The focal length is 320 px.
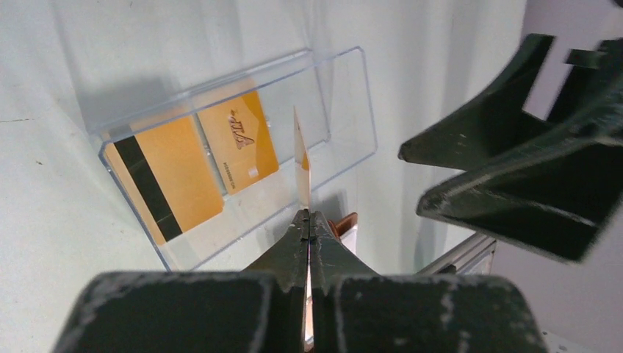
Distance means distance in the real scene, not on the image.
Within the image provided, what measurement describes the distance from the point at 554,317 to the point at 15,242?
92.1 cm

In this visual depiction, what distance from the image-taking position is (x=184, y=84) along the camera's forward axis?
230mm

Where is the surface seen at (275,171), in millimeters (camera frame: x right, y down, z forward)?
(-36, -5, 300)

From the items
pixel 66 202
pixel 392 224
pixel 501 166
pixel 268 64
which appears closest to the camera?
pixel 501 166

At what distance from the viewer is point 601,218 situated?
0.147 meters

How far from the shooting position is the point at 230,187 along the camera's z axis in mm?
270

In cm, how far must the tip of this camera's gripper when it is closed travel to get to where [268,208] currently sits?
16.2

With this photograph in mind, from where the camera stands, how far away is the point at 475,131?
0.744 feet

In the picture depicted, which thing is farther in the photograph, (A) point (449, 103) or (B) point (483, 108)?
(A) point (449, 103)

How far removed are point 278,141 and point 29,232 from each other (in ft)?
0.612

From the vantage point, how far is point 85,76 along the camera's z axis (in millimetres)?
192

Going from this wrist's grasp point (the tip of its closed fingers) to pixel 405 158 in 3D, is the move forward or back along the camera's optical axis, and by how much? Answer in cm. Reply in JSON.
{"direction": "forward", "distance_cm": 9.4}

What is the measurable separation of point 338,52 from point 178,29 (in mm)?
154

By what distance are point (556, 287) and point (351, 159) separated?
0.637 meters

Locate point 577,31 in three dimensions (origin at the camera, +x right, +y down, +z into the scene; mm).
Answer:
(464, -256, 551)

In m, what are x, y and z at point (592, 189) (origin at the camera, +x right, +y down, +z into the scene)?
(0.132, 0.006, 0.148)

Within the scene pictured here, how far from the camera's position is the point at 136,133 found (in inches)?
7.96

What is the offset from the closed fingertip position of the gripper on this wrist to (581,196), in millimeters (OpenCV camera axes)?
(131, -10, 2)

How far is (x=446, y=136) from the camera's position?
23.2cm

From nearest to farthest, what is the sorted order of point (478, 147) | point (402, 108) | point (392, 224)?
point (478, 147) → point (402, 108) → point (392, 224)

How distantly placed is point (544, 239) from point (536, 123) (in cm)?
8.6

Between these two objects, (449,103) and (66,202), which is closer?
(66,202)

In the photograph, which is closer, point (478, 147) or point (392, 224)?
point (478, 147)

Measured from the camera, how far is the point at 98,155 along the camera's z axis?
20.6 cm

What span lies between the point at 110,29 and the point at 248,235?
0.628 feet

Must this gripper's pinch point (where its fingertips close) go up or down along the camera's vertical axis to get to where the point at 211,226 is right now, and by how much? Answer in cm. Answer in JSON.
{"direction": "down", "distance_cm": 2.3}

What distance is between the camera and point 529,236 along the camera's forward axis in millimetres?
163
